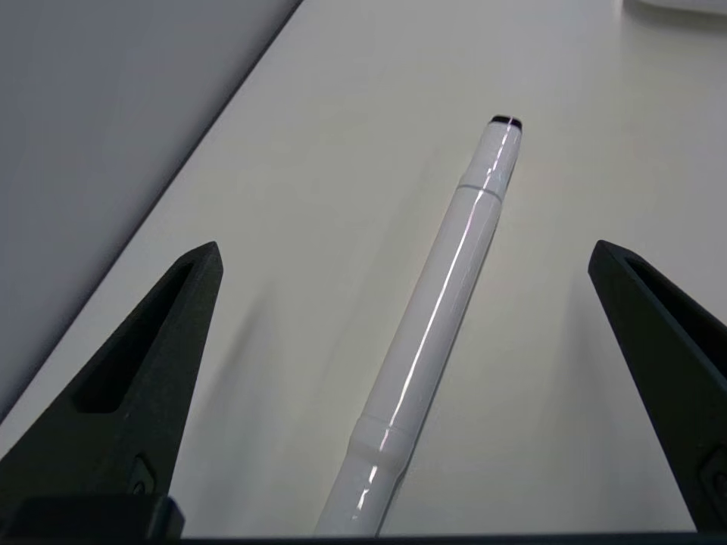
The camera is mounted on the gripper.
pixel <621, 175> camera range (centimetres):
18.0
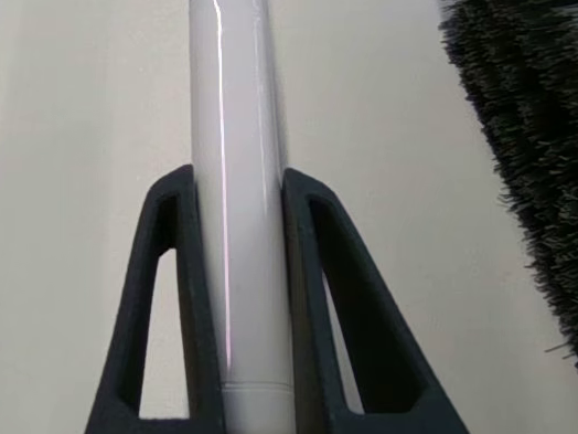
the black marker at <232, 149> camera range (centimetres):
12.8
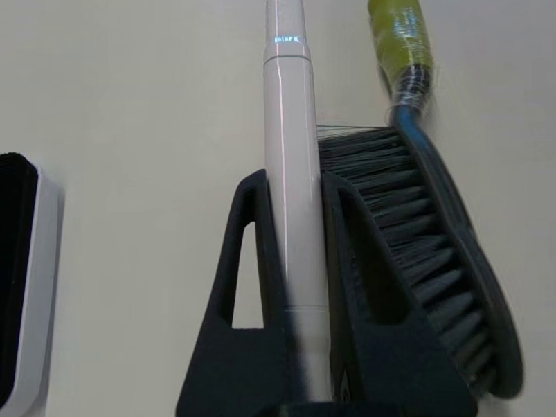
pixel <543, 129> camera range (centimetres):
23.2
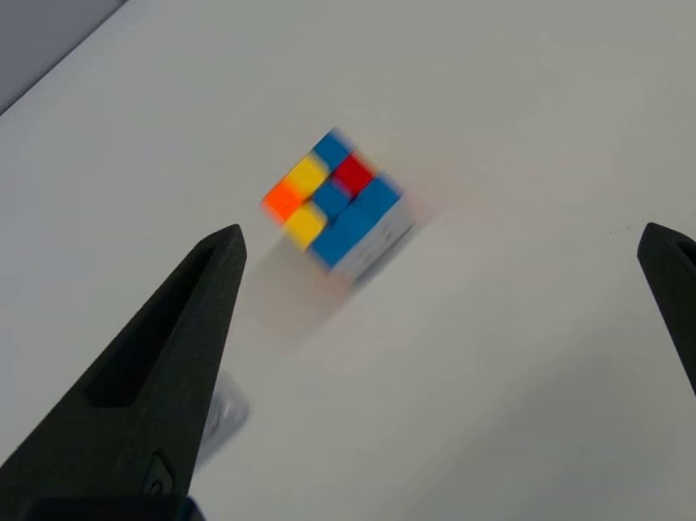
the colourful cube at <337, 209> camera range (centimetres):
27.7
